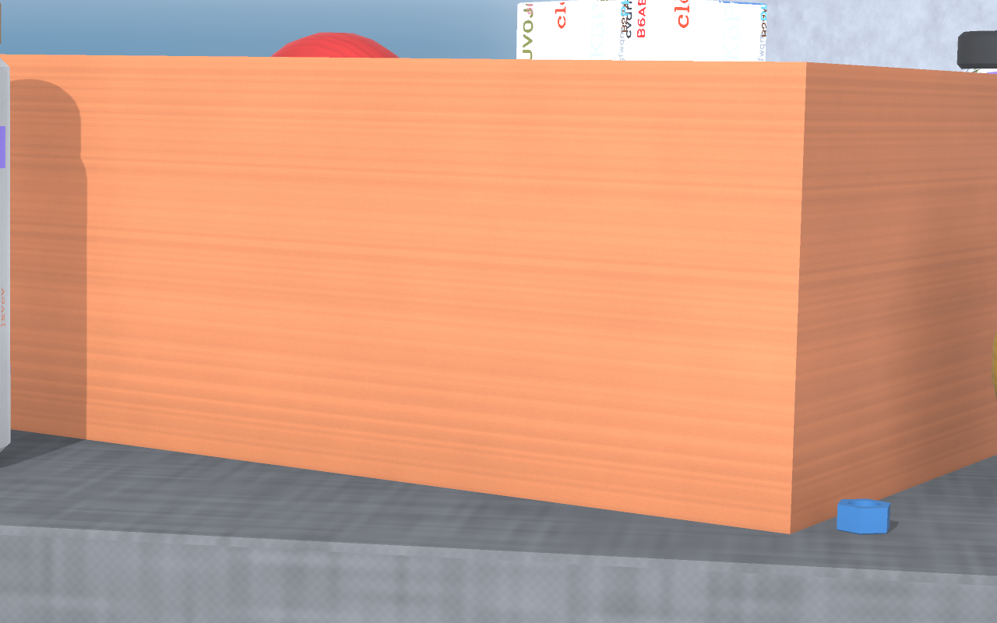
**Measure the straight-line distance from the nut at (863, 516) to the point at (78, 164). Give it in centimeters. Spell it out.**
Twenty-seven centimetres.

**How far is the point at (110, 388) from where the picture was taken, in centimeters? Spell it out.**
Sixty-seven centimetres.

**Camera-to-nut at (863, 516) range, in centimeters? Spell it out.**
Fifty-five centimetres.

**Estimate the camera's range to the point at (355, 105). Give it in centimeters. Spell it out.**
Sixty-one centimetres.

